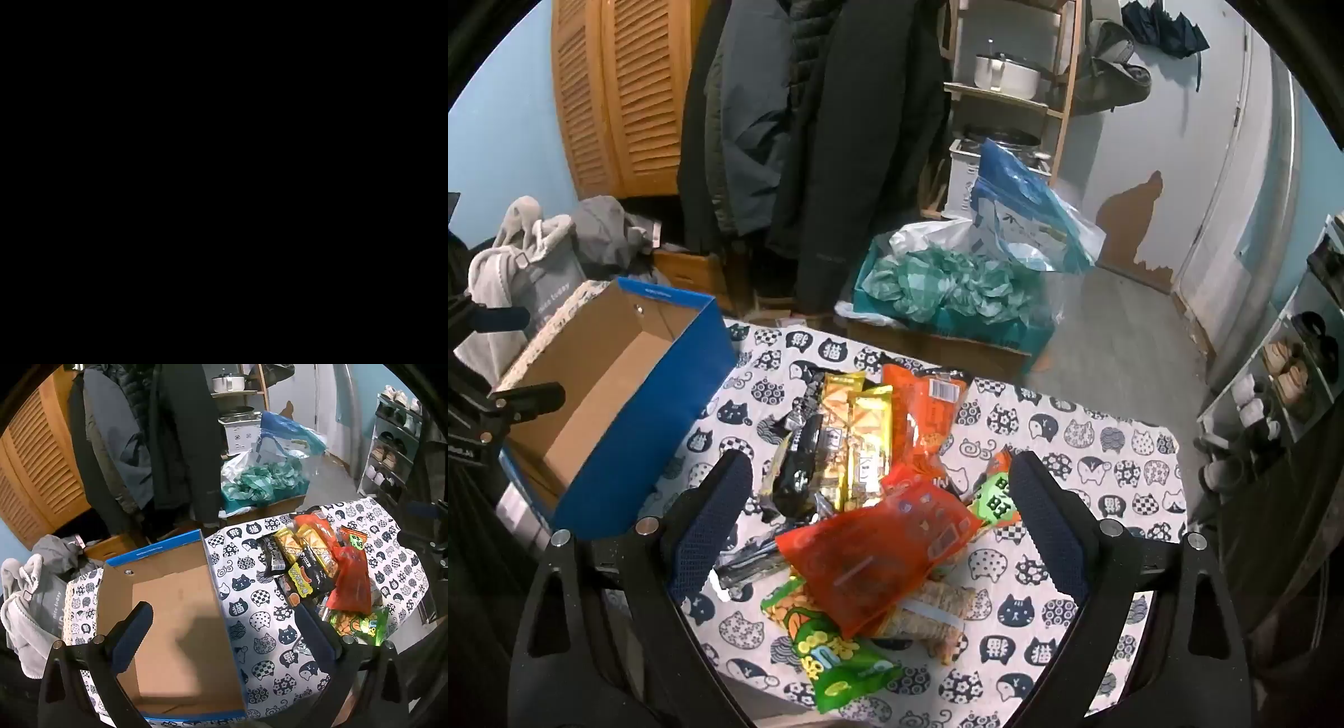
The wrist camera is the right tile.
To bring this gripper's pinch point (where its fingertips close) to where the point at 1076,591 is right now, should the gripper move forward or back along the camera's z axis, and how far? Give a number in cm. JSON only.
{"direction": "back", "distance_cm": 7.0}

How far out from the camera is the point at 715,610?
229mm

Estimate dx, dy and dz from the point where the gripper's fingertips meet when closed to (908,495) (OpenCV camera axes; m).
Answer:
(0.020, 0.066, 0.124)

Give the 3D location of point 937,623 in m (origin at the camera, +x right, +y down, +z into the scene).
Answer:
(0.044, 0.208, 0.215)

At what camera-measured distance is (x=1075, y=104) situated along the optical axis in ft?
1.865

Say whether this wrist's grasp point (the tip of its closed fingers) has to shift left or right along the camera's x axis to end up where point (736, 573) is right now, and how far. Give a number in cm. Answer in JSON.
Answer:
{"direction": "left", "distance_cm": 13.6}

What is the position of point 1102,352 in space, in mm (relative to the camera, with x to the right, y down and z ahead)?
(766, -36, 1027)

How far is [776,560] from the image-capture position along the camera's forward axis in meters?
0.249

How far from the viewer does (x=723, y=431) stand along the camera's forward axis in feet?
1.164

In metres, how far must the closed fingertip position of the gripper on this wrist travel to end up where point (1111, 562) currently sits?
0.090

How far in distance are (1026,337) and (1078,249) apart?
20.6cm

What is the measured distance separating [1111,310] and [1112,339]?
20.1cm

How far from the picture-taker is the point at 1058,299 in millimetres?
441

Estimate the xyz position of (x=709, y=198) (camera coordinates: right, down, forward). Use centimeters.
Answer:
(-37.3, -35.5, 62.0)

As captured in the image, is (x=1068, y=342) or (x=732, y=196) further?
(x=1068, y=342)

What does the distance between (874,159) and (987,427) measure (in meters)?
0.405

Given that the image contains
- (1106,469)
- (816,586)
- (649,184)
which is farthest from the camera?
(649,184)

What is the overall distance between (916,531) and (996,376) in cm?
44.4

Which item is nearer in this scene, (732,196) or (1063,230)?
(1063,230)

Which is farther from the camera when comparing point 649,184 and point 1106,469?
point 649,184

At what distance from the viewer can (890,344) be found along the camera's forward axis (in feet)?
2.001

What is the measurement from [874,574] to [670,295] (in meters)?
0.390

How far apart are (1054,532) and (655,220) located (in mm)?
1276

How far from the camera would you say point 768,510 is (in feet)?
1.024

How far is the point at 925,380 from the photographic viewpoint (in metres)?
0.336

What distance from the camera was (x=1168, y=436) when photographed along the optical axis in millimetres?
349

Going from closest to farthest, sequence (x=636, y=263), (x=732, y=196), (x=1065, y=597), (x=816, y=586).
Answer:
(x=816, y=586)
(x=1065, y=597)
(x=732, y=196)
(x=636, y=263)
